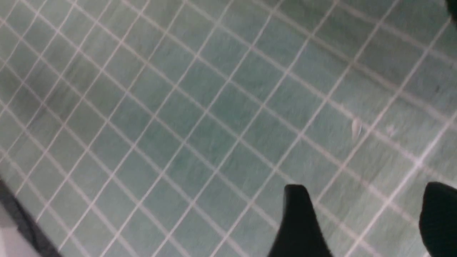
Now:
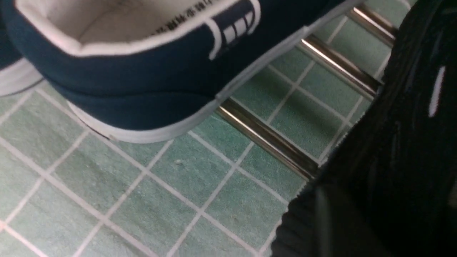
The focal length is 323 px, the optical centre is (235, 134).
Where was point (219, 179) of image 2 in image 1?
[383, 12]
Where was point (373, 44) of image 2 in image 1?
out of view
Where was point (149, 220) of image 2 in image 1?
[332, 44]
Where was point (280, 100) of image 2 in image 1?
out of view
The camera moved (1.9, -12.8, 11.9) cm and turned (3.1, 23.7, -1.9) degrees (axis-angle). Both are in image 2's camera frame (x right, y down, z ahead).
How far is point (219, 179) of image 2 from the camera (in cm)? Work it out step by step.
Same point in image 1: (383, 12)
Lens distortion: small
Corrected for the turn = (383, 12) rotated by (-3.1, -23.7, 1.9) degrees = (242, 44)
Disparity in y = 44 − 179 = -135 px
Pixels from centre = 44 − 134 = -90 px
Depth = (focal length × move down − pixels from centre × move ahead) / disparity = (323 × (-12.8) − (-90) × 11.9) / (-135) = (-4134.4 − (-1071)) / (-135) = -3063.4 / (-135) = 22.7 cm
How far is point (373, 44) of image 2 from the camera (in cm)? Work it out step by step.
Same point in image 1: out of view, so can't triangulate
Depth by eye ≈ 26.5 cm
